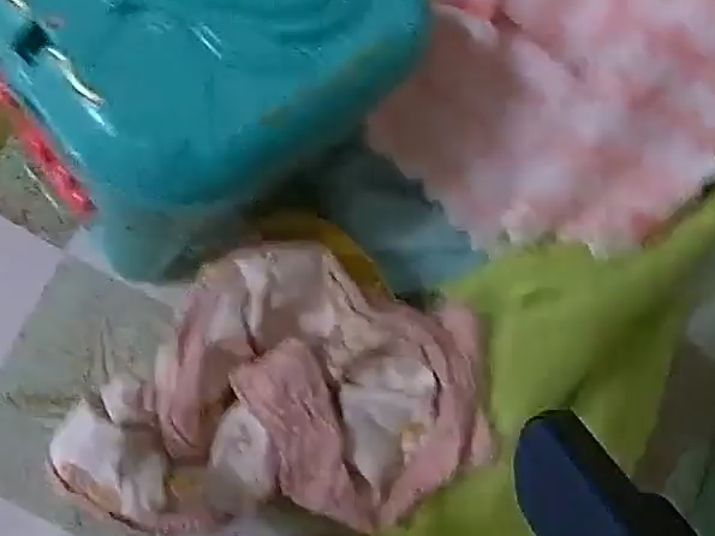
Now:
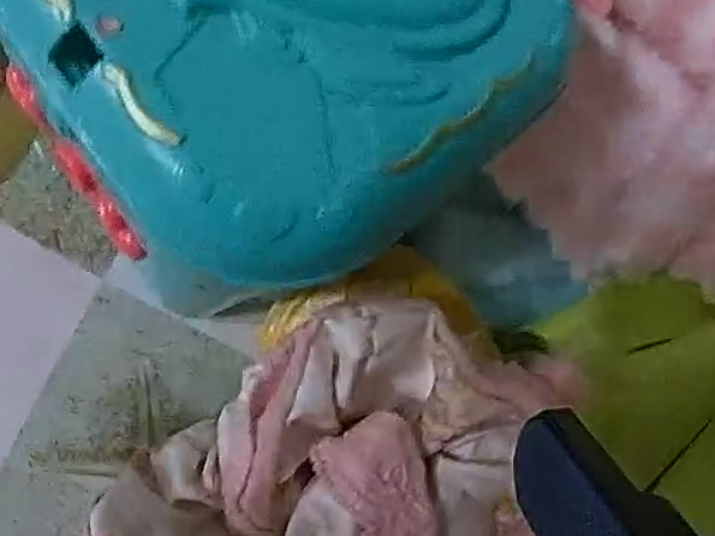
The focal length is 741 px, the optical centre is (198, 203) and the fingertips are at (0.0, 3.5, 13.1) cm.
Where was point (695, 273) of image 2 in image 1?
[582, 236]
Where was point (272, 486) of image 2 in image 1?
[198, 405]
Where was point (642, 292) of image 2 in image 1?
[538, 258]
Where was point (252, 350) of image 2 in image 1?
[184, 301]
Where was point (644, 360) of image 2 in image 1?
[538, 311]
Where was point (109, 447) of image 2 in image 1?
[69, 392]
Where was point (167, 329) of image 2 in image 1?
[119, 294]
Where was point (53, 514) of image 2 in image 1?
[20, 451]
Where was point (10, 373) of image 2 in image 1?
out of view
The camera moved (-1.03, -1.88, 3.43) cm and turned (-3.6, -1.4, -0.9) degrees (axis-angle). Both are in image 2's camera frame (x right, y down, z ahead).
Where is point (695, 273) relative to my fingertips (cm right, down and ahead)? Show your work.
Same point in image 1: (582, 236)
Lens distortion: too large to triangulate
Depth by eye ≈ 18.3 cm
Right of the camera ≈ 14.7 cm
Down from the camera ≈ 2.1 cm
Offset = (right, down, depth) − fingertips = (14.7, 2.1, 18.3) − (0.0, 3.5, 13.1) = (14.7, -1.4, 5.2) cm
Between the fingers? no
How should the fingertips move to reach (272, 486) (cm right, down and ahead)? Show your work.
Same point in image 1: (198, 405)
Lens distortion: large, but it has little effect on this depth
Without the rotation = (198, 405) rotated by (3.6, 1.4, 0.9) degrees = (213, 356)
Disparity in y = 356 − 486 = -130 px
Pixels from centre = 356 − 203 = 153 px
Depth = (focal length × move down − pixels from centre × move ahead) ÷ disparity = (741 × (-1.88) − 153 × 3.43) ÷ (-130) = (-1393.08 − 524.79) ÷ (-130) = -1917.87 ÷ (-130) = 14.8 cm
Right of the camera ≈ 1.6 cm
Down from the camera ≈ 6.0 cm
Offset = (right, down, depth) − fingertips = (1.6, 6.0, 14.8) − (0.0, 3.5, 13.1) = (1.6, 2.5, 1.7) cm
Between the fingers? no
